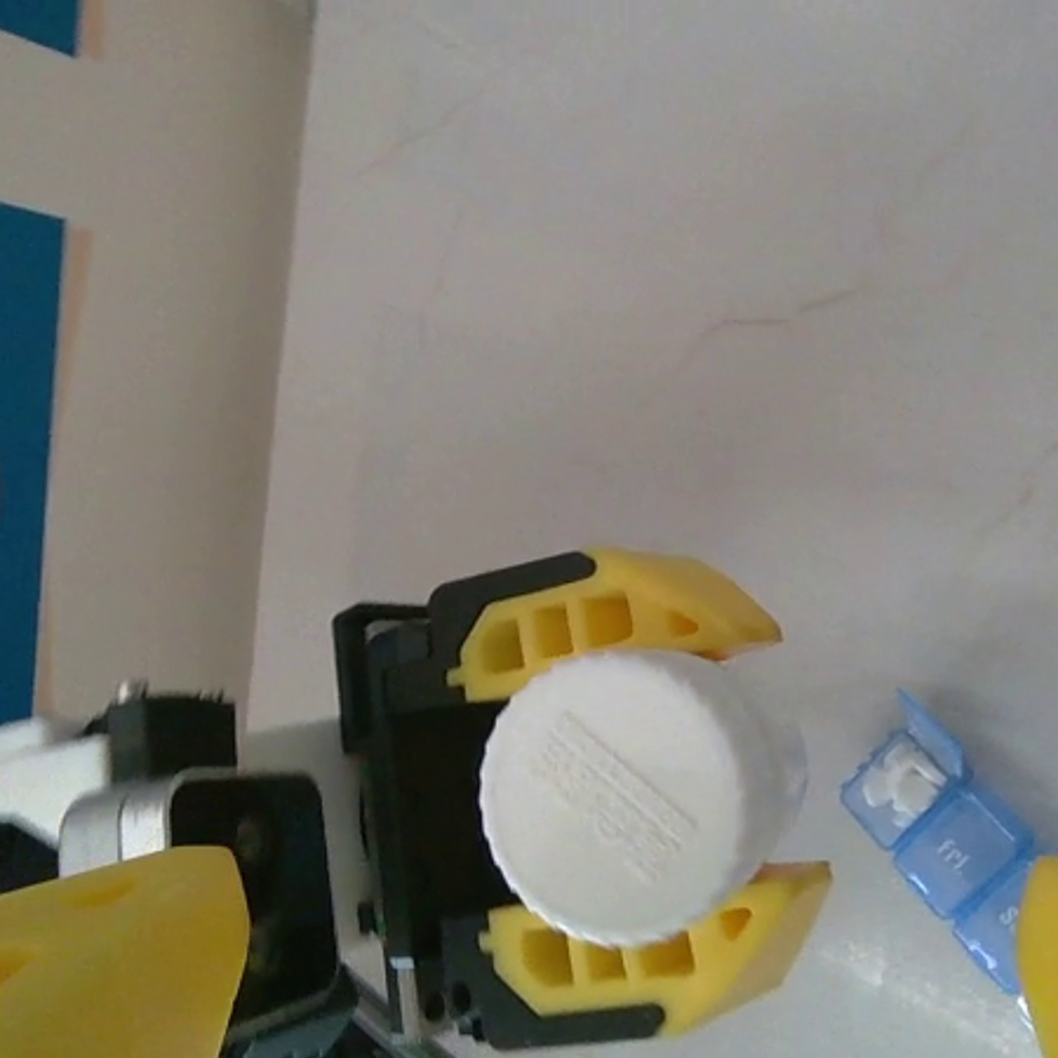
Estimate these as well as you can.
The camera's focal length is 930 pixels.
Q1. check: width of the white cap at pixel 640,786 < 2 centimeters?
A) No B) Yes
A1. A)

Q2. Range to the blue pill box?
A) 30.8 centimeters B) 45.0 centimeters
A2. A)

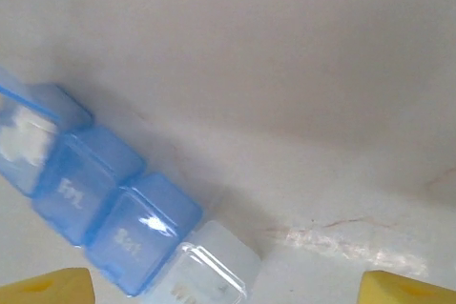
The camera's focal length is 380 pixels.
Q3. check: width of the blue pill box at pixel 153,214 < 5 centimeters?
A) No B) Yes
A3. B)

Q4. Range to the blue pill box at pixel 153,214?
A) 58.5 centimeters B) 5.8 centimeters C) 12.6 centimeters D) 27.1 centimeters
A4. C)

